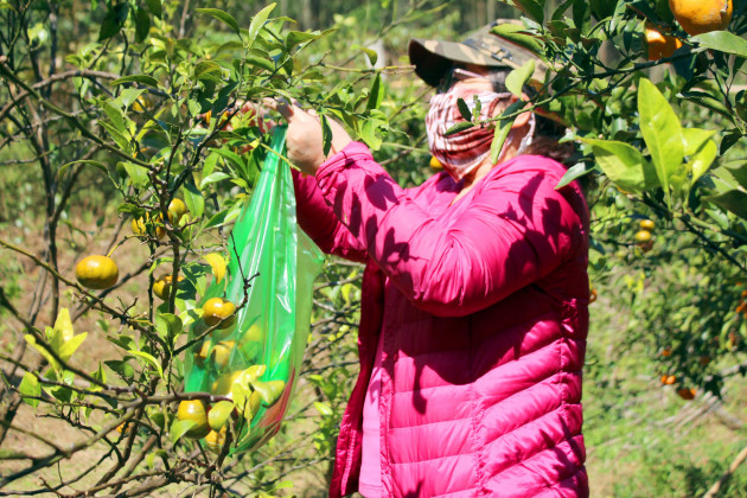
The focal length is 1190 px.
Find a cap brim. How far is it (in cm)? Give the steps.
Location: (445, 58)
Opposite edges: (409, 56), (510, 65)
Size in pixels = sqrt((510 - 409)**2 + (65 - 56)**2) = 101 px
Actual size ~ 15.8 cm
Distance from the camera = focal length * actual size / size in pixels = 1190 * 15.8 / 101 = 186.2 cm
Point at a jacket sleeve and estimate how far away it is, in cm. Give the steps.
Location: (461, 247)
Opposite edges: (336, 214), (575, 247)
Size in pixels = sqrt((575 - 336)**2 + (247 - 214)**2) = 241 px
Actual size ~ 32.5 cm
Distance from the camera = focal length * actual size / size in pixels = 1190 * 32.5 / 241 = 160.5 cm
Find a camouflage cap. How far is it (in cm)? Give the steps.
Location: (471, 53)
Opposite edges: (410, 56), (536, 56)
Size in pixels = 536 - 410 = 126 px
Actual size ~ 19.4 cm
Distance from the camera = focal length * actual size / size in pixels = 1190 * 19.4 / 126 = 183.2 cm
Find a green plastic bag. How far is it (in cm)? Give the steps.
Location: (261, 313)
Opposite edges: (232, 453), (285, 128)
Size in pixels = sqrt((285 - 232)**2 + (453 - 128)**2) = 329 px
Actual size ~ 47.8 cm
Distance from the camera = focal length * actual size / size in pixels = 1190 * 47.8 / 329 = 172.9 cm
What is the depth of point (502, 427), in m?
1.64
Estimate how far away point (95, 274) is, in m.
1.55
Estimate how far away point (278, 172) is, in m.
1.76
